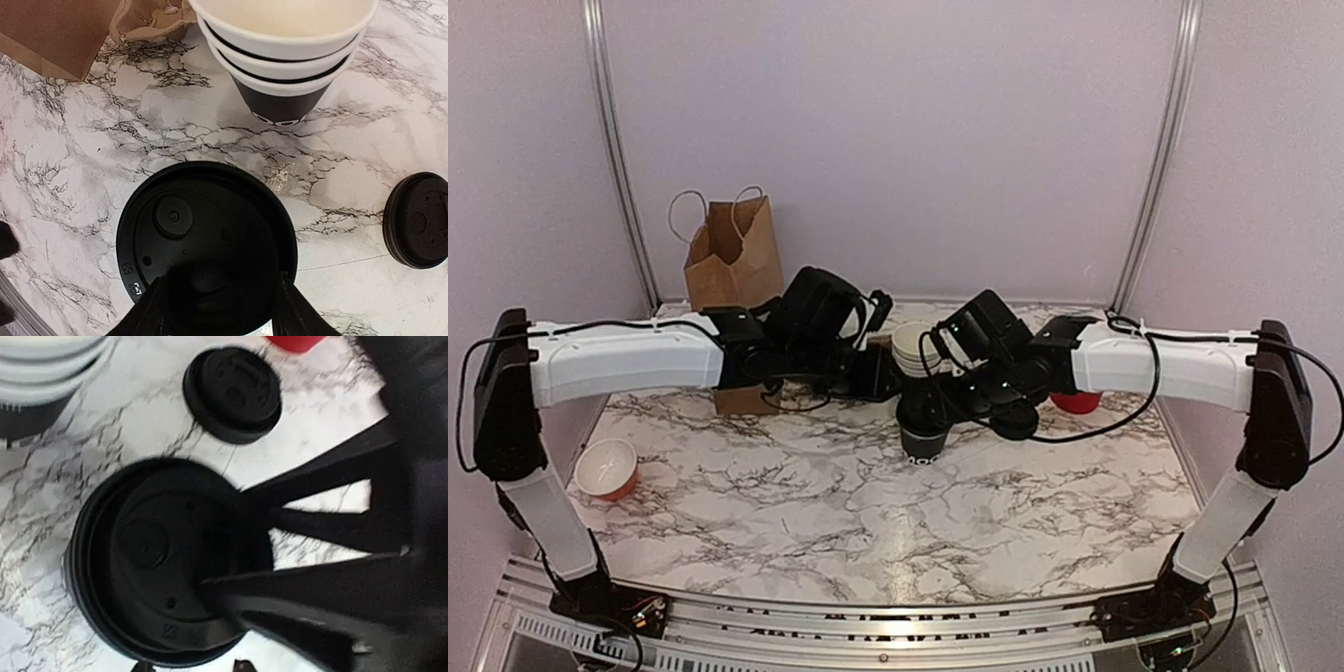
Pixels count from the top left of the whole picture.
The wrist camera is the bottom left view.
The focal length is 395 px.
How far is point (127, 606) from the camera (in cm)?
13.1
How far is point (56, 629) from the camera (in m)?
0.222
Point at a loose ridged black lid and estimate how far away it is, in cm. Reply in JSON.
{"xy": [232, 395], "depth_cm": 31.1}
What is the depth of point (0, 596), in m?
0.213
